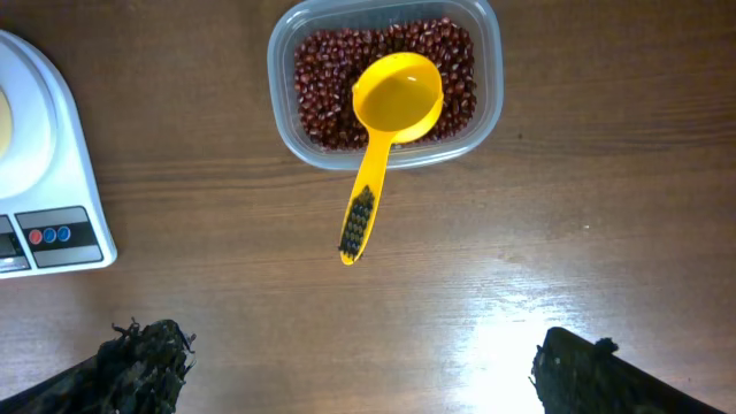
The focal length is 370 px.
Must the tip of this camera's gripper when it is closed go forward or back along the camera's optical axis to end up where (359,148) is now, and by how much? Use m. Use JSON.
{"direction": "forward", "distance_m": 0.199}

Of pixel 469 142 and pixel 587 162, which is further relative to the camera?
pixel 587 162

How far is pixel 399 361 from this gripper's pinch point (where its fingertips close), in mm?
307

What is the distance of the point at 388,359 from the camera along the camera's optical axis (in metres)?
0.374

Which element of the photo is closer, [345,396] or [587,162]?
[587,162]

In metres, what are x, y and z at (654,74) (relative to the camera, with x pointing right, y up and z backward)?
(0.250, 0.114, -0.319)

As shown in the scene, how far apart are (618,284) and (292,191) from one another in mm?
320

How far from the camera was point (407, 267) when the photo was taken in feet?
1.169

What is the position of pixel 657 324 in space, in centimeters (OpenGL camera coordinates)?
(28.3, -11.5, -35.7)

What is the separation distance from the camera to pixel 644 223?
341mm

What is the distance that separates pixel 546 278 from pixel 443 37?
0.239m

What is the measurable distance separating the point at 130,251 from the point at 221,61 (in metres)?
0.204

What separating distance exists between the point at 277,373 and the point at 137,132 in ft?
0.890

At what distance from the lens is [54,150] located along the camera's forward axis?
0.322 metres

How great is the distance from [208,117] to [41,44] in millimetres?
163

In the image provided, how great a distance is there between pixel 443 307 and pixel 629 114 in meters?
0.241

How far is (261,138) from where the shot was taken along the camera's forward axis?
1.118ft

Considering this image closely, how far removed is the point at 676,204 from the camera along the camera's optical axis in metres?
0.337

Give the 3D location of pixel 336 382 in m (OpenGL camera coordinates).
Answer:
(-0.029, -0.180, -0.381)

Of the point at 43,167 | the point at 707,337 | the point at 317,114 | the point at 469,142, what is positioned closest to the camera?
the point at 469,142

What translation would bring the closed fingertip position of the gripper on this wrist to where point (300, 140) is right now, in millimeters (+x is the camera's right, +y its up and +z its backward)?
(-47, 83, -181)

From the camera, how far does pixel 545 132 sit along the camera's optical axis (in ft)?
1.083

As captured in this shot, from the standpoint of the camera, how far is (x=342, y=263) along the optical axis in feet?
1.175

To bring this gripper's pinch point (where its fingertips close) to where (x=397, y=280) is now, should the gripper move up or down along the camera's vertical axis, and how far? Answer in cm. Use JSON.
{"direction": "down", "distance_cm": 3.6}

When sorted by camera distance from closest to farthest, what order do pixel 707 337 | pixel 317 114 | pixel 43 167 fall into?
pixel 317 114 → pixel 43 167 → pixel 707 337

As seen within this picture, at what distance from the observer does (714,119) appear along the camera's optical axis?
32.3 cm

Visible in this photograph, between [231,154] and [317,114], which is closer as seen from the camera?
[317,114]
